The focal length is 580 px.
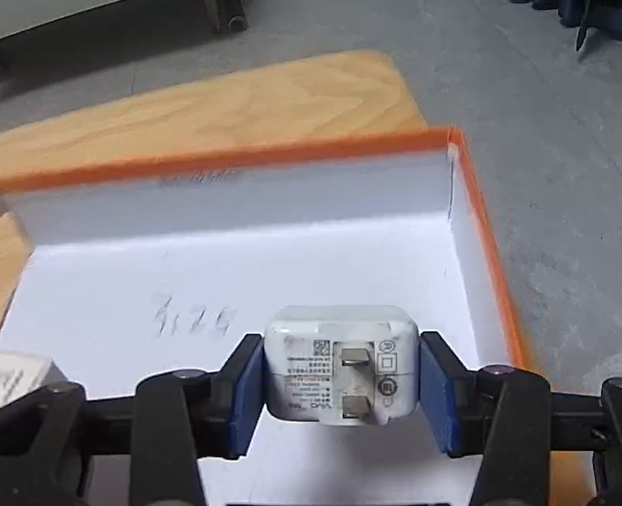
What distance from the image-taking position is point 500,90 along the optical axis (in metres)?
0.97

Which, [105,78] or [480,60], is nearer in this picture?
[480,60]

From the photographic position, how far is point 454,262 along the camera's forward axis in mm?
248

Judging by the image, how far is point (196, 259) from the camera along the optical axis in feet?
0.89

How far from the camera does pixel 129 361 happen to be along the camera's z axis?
0.24m

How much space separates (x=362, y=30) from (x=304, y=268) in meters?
1.04

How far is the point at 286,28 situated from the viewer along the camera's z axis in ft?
4.01

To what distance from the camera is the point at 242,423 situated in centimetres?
10.1

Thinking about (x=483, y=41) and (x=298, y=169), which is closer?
(x=298, y=169)

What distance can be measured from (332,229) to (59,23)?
1501 millimetres

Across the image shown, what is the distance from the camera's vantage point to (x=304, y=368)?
127 mm

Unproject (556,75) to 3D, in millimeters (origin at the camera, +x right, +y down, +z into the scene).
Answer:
(460, -328, 982)

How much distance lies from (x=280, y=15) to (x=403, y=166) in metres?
1.15

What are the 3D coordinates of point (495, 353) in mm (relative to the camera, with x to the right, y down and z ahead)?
(62, 34, 186)

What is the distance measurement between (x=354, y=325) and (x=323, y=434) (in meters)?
0.10

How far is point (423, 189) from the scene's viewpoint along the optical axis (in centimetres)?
25.5

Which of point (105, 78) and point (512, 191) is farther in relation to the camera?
point (105, 78)
